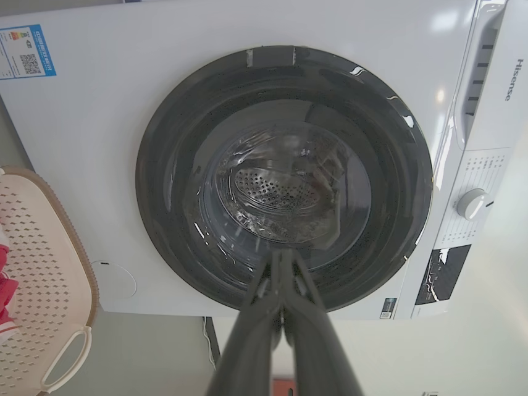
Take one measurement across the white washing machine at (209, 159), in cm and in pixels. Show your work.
Actual size: about 82.2 cm
Edge pixels: (30, 159), (507, 159)
Size in the image = 507 - 30 = 477 px
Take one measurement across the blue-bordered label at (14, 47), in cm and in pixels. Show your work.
Actual size: about 7.0 cm
Edge pixels: (12, 27), (19, 78)
Size in the image = sqrt((19 - 12)^2 + (78 - 27)^2) = 51 px
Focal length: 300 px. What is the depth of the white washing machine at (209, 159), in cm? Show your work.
Distance from the camera = focal length * actual size / size in the image = 300 * 82.2 / 477 = 51.7 cm
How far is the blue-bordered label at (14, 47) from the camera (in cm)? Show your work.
Distance from the camera = focal length * actual size / size in the image = 300 * 7.0 / 51 = 41.2 cm
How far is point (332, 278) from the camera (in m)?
0.592
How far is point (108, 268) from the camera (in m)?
0.648
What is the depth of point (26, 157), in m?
0.542
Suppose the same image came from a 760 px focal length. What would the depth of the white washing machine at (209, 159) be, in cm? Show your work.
Distance from the camera = focal length * actual size / size in the image = 760 * 82.2 / 477 = 131.0 cm
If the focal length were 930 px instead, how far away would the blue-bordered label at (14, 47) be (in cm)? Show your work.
Distance from the camera = focal length * actual size / size in the image = 930 * 7.0 / 51 = 127.6 cm
